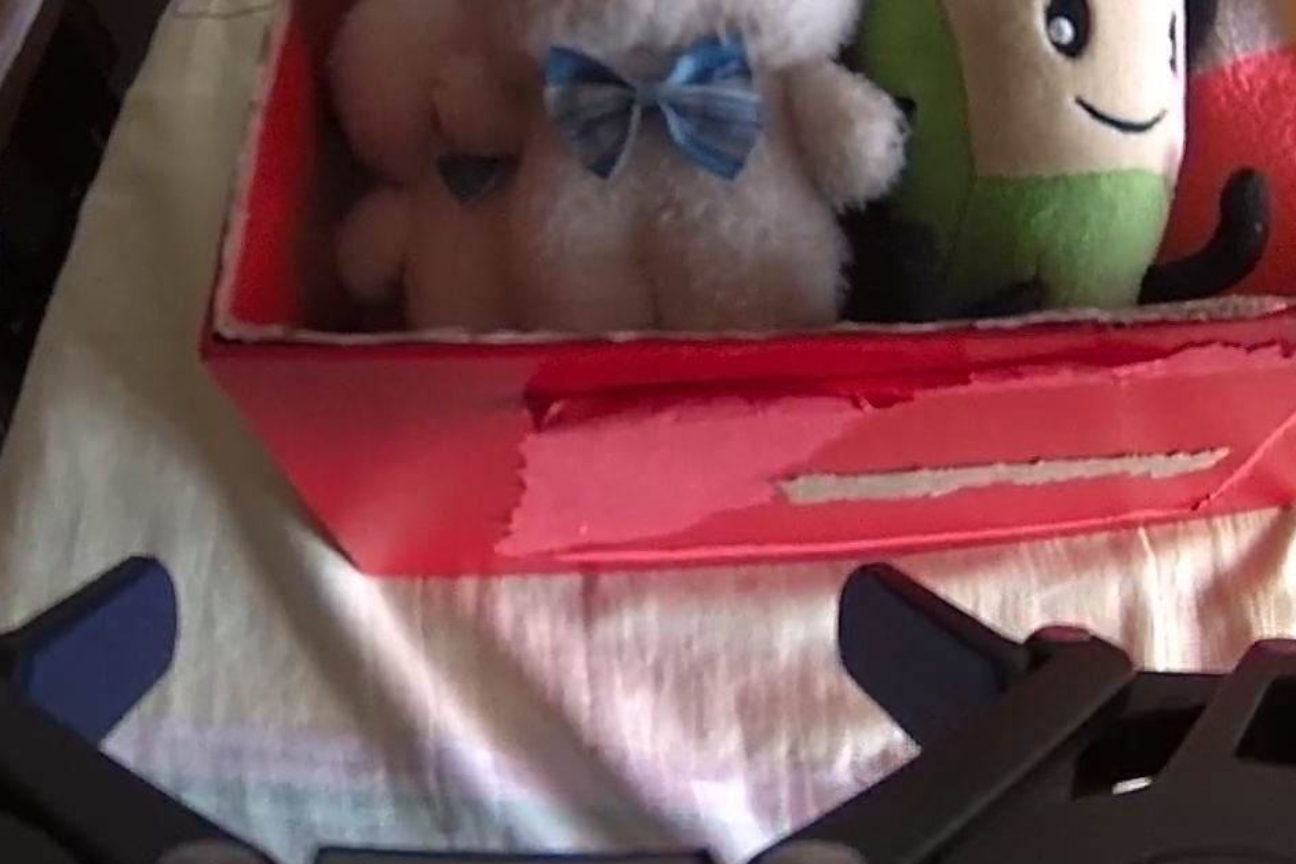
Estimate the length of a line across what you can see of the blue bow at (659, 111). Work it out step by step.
Physical span ≈ 4.0 cm
Edges: (551, 117), (761, 106)
Apparent span = √((761 - 551)² + (117 - 106)²) = 210 px
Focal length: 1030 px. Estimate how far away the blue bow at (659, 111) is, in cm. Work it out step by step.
Distance = focal length · physical span / apparent span = 1030 · 4.0 / 210 = 19.6 cm
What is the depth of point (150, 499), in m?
0.306
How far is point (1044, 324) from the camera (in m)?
0.163
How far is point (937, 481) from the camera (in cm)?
21.9
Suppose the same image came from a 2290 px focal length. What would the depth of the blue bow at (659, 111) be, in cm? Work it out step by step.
Distance = focal length · physical span / apparent span = 2290 · 4.0 / 210 = 43.6 cm
